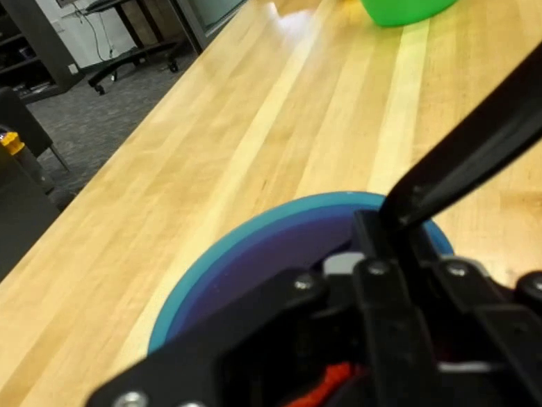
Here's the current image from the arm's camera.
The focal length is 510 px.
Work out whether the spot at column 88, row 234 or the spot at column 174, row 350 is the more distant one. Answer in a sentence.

Between the spot at column 88, row 234 and the spot at column 174, row 350, the object deeper in the scene is the spot at column 88, row 234.

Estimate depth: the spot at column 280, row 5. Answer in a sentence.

Relative to the camera, the spot at column 280, row 5 sits at a depth of 0.788 m.

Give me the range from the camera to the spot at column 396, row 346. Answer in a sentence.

The depth of the spot at column 396, row 346 is 0.090 m.

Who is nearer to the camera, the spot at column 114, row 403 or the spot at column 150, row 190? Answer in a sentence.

Between the spot at column 114, row 403 and the spot at column 150, row 190, the lens is nearest to the spot at column 114, row 403.

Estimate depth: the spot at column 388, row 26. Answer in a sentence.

The spot at column 388, row 26 is at a depth of 0.522 m.

